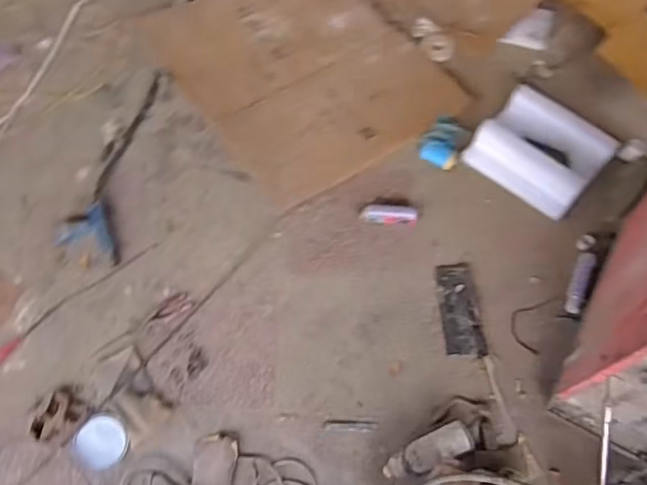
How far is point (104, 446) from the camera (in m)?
1.538
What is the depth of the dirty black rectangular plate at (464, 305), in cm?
165.7
